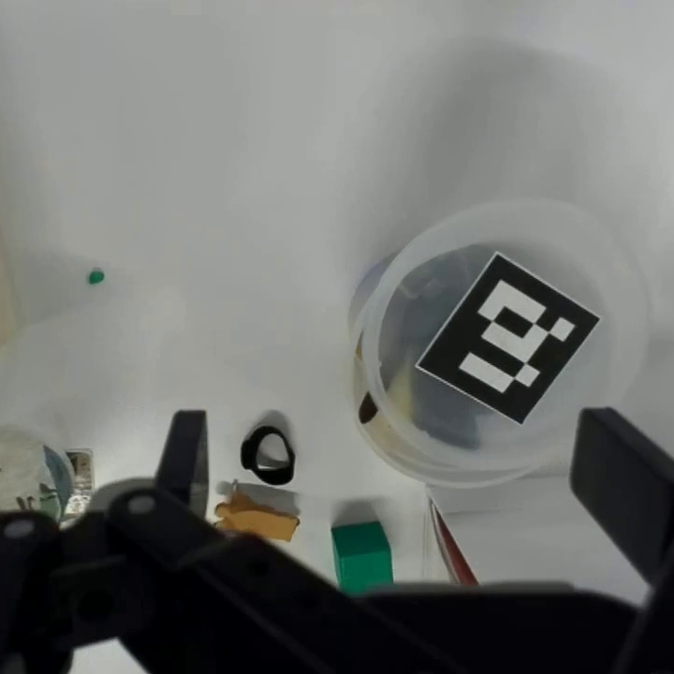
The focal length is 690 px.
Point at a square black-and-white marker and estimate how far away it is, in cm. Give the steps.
Pixel: (517, 329)
Edges: (471, 396), (547, 284)
Size in the image = √((547 - 471)² + (396 - 284)²) = 135 px
Real size ≈ 5.8 cm
Depth = focal length · real size / size in the image = 690 · 5.8 / 135 = 29.6 cm
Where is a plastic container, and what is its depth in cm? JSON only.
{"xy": [433, 432], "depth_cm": 31.2}
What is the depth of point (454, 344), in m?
0.29
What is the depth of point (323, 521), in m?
0.41
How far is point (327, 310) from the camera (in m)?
0.37
